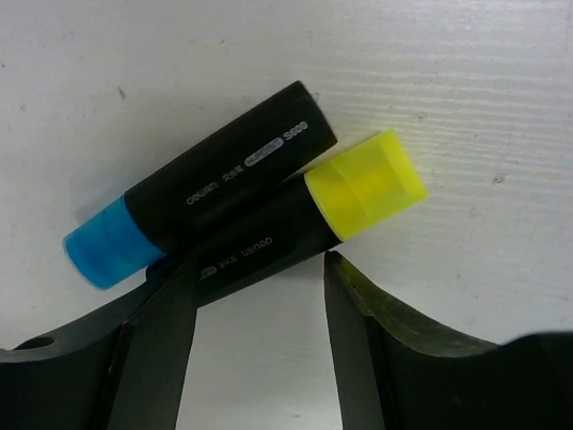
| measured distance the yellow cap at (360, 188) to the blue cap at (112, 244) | 8.8 cm |
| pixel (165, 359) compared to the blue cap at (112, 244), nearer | Pixel (165, 359) |
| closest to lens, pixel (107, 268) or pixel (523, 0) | Pixel (523, 0) |
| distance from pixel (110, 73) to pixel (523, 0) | 13.4 cm |
